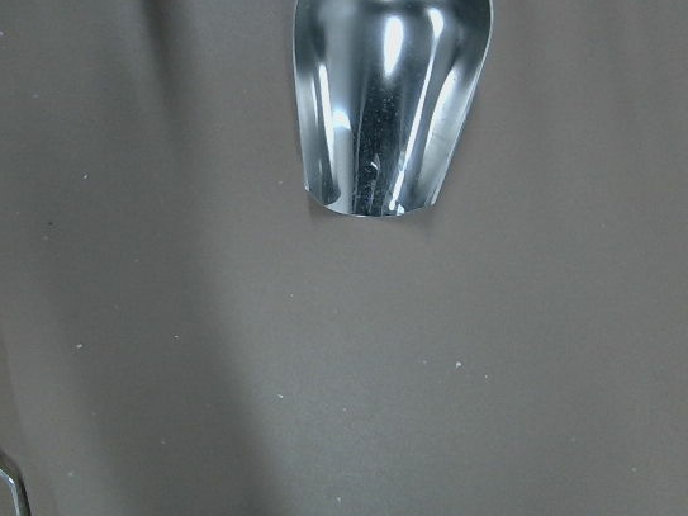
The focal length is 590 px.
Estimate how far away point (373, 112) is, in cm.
30.3
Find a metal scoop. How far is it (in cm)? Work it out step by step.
Pixel: (393, 18)
Edges: (294, 62), (483, 62)
Apparent size = 483 - 294 = 189 px
Real size ≈ 9.4 cm
Depth = focal length · real size / apparent size = 590 · 9.4 / 189 = 29.3 cm
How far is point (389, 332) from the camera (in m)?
0.336
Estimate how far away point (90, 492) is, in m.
0.342
